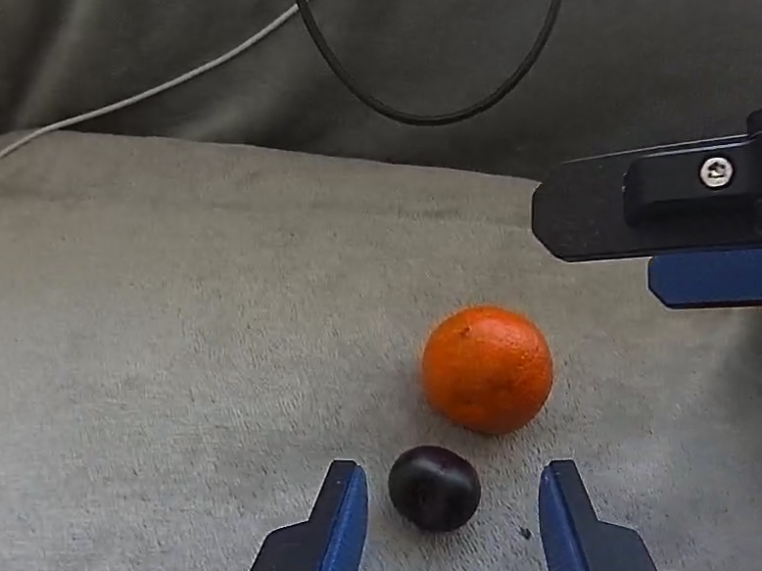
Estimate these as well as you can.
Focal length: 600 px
Query: Which direction in the image, down or up, should the small orange mandarin be moved toward the dark plum? Format: JSON
Result: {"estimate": "down"}
Query: Is the measured width of the dark plum above 1 centimetre? Format: JSON
Result: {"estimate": true}
